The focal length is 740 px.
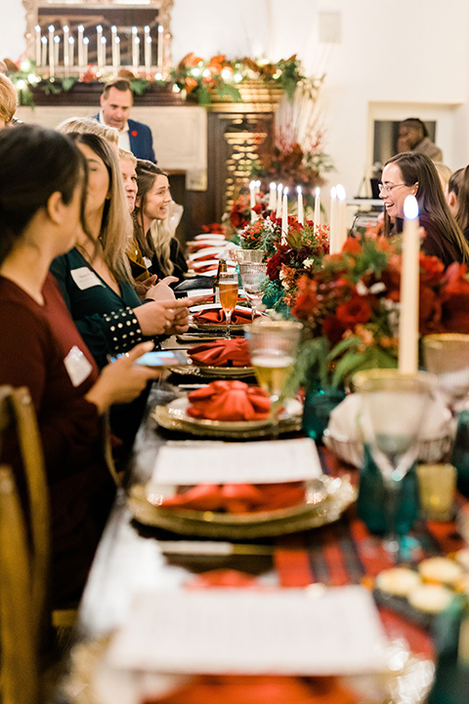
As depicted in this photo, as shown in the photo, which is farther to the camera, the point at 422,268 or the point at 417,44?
the point at 417,44

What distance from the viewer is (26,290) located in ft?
4.55

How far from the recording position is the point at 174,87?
7922mm

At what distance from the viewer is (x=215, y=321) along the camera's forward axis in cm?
257

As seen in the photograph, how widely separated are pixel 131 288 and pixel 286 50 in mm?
7243

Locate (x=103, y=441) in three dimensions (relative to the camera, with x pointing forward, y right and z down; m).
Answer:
(1.41, -0.25, 0.17)

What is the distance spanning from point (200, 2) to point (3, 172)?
28.5 feet

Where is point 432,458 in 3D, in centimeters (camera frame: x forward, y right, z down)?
(113, 30, 16)

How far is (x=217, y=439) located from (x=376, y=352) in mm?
330

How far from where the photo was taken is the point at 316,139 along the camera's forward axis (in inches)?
316

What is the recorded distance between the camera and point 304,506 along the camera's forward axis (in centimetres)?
96

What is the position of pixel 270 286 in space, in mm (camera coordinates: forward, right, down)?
(2441, 117, -213)

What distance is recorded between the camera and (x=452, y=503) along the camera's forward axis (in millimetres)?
1056

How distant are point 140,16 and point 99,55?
0.78m

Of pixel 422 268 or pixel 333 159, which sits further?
pixel 333 159

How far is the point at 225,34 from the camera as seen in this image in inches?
360

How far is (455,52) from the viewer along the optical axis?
25.5ft

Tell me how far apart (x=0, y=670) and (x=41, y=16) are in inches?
364

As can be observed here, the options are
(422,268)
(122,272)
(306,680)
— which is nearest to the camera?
(306,680)

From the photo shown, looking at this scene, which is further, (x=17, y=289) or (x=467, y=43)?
(x=467, y=43)

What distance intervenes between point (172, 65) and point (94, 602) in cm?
902

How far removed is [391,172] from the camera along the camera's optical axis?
3.57m

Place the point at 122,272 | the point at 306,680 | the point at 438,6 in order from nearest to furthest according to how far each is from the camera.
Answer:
the point at 306,680 < the point at 122,272 < the point at 438,6
